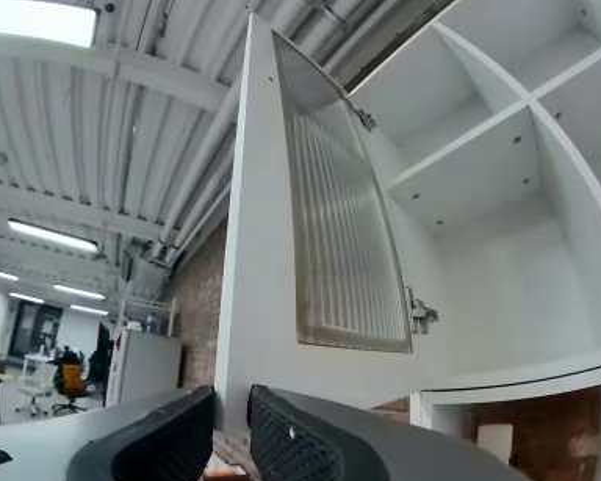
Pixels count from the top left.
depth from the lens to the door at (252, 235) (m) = 0.136
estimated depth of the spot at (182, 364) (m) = 1.802
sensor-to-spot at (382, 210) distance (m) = 0.329
